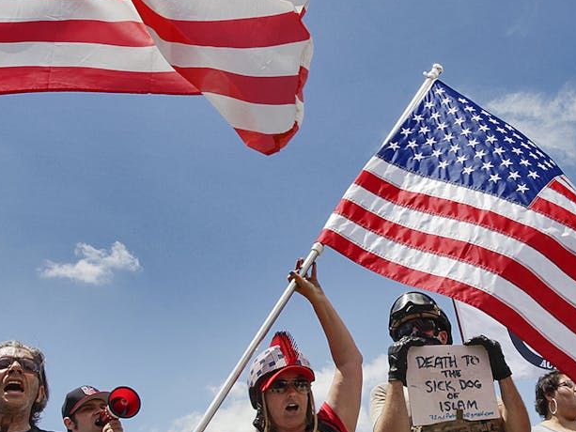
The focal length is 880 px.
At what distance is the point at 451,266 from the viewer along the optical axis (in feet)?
16.2

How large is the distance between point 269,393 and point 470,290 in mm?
1229

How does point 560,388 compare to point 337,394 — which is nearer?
point 337,394

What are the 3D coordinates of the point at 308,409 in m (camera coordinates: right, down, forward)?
(0.11, 1.00, 4.55)

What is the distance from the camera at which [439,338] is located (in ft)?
17.2

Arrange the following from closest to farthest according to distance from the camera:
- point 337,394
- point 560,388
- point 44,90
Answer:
point 44,90, point 337,394, point 560,388

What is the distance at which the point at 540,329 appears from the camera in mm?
4702

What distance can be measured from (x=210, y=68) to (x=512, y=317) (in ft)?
6.85

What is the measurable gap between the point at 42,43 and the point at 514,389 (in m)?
3.24

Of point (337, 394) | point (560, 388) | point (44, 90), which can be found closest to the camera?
point (44, 90)

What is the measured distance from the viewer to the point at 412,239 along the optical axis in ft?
16.9

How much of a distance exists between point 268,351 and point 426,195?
140cm

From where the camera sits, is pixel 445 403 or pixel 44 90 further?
pixel 445 403

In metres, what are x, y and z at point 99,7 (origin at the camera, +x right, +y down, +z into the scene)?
(-0.83, -0.94, 4.13)

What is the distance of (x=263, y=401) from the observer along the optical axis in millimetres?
4579

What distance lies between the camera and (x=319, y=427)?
4596 millimetres

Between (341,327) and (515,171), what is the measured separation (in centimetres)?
145

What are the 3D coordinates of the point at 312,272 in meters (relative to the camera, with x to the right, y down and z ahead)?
(0.14, 0.32, 4.96)

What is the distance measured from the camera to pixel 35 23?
13.1 feet

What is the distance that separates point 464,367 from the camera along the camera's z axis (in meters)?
5.04

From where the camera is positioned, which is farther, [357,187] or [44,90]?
[357,187]

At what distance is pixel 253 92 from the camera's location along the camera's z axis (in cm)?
425

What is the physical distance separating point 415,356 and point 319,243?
0.86 metres
